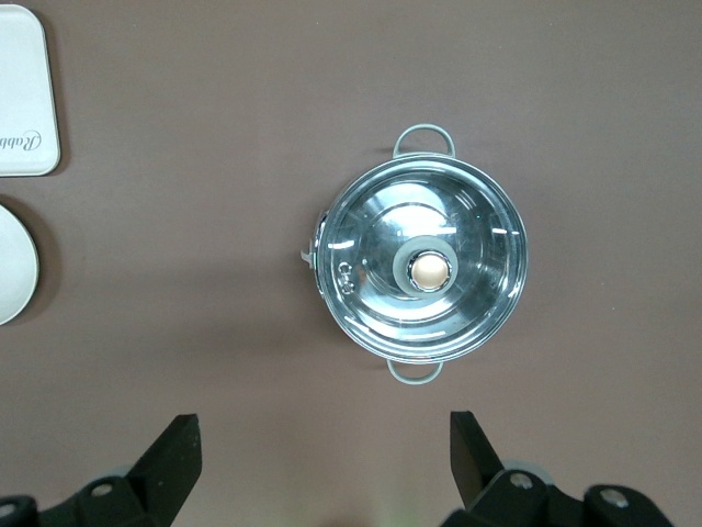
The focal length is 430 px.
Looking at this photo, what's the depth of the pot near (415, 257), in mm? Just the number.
450
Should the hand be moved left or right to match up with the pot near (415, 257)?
right
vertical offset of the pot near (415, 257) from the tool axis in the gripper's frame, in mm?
34 up
